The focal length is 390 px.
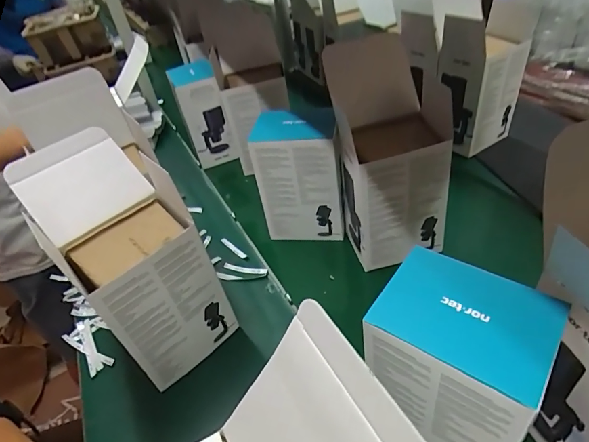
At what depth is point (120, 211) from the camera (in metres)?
0.551

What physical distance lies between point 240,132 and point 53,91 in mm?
405

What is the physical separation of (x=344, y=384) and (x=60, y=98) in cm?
66.8

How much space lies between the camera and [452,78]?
0.834 meters

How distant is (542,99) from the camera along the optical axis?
4.585 feet

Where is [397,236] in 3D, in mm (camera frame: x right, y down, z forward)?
(176, 26, 675)

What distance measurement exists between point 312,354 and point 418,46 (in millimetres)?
795

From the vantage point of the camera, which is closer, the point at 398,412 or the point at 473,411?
the point at 398,412

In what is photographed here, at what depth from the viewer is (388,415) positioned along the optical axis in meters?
0.203

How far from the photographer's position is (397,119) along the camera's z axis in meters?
0.655

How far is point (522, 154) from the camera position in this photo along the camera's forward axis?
95.9 centimetres

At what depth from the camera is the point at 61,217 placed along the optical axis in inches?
20.66

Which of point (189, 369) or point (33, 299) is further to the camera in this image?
point (33, 299)

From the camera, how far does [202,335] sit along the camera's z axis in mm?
603

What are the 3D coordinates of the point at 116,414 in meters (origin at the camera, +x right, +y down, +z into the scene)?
(-0.261, 0.284, 0.586)

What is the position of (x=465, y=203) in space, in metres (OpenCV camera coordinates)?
(0.387, -0.039, 0.888)

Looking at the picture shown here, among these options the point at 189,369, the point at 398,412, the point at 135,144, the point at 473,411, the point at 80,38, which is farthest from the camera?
the point at 80,38

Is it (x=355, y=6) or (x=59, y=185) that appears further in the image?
(x=355, y=6)

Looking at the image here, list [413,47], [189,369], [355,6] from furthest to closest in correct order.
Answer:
1. [355,6]
2. [413,47]
3. [189,369]

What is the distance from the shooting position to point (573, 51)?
1285 mm

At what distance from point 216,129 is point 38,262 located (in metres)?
0.507

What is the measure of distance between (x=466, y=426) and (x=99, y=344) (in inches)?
22.49

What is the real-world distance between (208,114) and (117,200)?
0.488 meters
